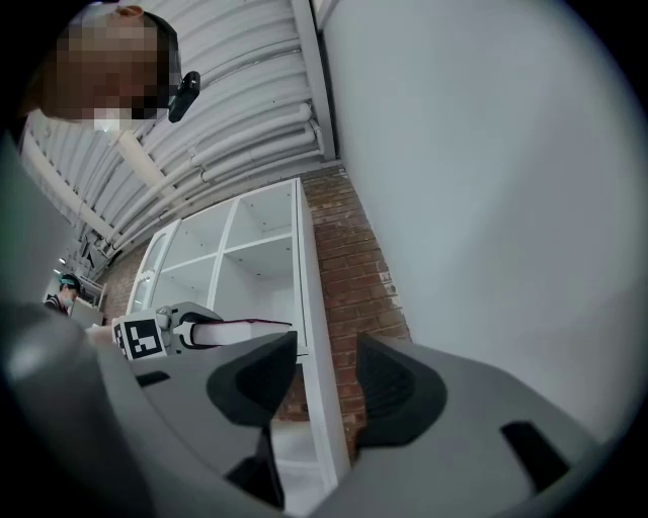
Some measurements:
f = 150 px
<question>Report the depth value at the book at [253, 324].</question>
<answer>~26.0 centimetres.</answer>
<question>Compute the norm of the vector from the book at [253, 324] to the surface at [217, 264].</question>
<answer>~31.4 centimetres.</answer>
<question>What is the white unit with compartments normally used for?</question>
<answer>Storing or displaying things.</answer>
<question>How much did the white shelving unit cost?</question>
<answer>The photo doesn't show its price, so I can't tell.</answer>
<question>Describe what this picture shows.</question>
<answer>A wide-angle view past a grey gripper with black fingertips shows a white shelving unit by a brick wall, a second gripper device with a black-and-white square marker, and a person with a blurred face at the upper left.</answer>
